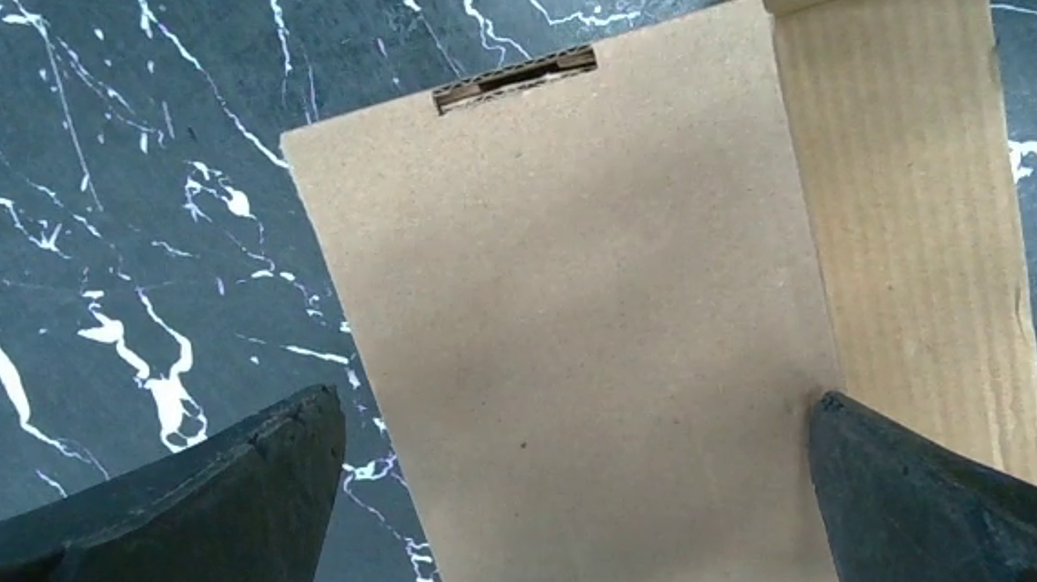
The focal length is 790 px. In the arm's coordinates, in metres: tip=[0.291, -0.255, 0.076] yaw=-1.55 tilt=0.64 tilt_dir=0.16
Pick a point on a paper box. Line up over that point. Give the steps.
Paper box: pixel (666, 230)
Going straight down, the gripper lands at: (576, 400)
Gap right in the image ≈ 0.017 m
Gap up in the image ≈ 0.034 m
Image right, in the arm's axes = (cos(yaw), sin(yaw)) = (cos(-1.55), sin(-1.55)) = (0.021, -1.000)
Image up, in the arm's axes = (-sin(yaw), cos(yaw)) = (1.000, 0.021)
Move = gap right × image right + gap up × image up = 0.017 × (0.021, -1.000) + 0.034 × (1.000, 0.021) = (0.034, -0.016) m
Goal = tip + move = (0.291, -0.255) + (0.034, -0.016) = (0.325, -0.271) m
Distance to move = √(0.034² + (-0.016)²) = 0.038 m
Lined up before moving (within 0.02 m)? 0.038 ≥ 0.02, so no
